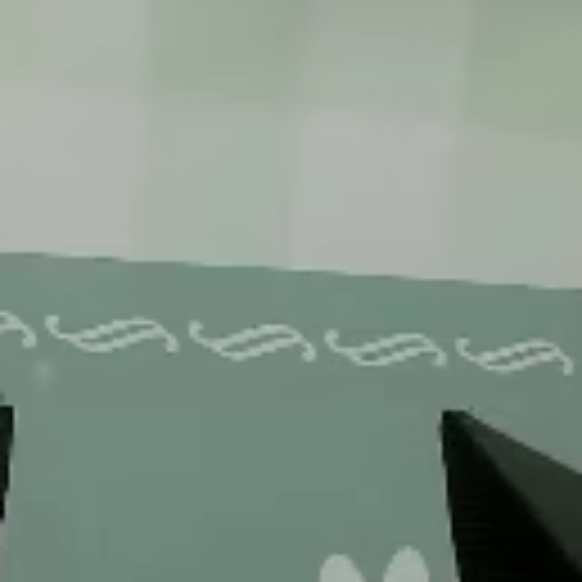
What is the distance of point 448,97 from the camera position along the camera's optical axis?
10.88 inches

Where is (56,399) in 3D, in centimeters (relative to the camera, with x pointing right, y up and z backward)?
(-5.8, -2.7, -26.9)

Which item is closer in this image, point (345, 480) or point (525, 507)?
point (525, 507)

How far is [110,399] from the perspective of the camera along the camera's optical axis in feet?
0.889

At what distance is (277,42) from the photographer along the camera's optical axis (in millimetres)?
267

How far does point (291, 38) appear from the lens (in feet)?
0.876

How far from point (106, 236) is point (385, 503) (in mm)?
101

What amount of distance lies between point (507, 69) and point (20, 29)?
122 mm

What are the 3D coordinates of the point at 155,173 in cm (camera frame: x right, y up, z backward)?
(-3.3, 2.9, -26.6)

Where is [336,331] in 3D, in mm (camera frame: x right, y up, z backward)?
(12, -10, -279)

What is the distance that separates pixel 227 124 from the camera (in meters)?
0.267

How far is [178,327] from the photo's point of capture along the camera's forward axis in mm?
272

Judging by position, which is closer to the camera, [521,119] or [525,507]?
[525,507]

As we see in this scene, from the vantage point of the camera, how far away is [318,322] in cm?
27.8

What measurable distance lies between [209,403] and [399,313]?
5.4 centimetres

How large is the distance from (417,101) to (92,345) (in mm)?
102

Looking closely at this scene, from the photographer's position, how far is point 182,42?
0.861 feet

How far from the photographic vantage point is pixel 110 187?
0.264 metres

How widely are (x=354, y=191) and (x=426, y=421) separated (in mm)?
64
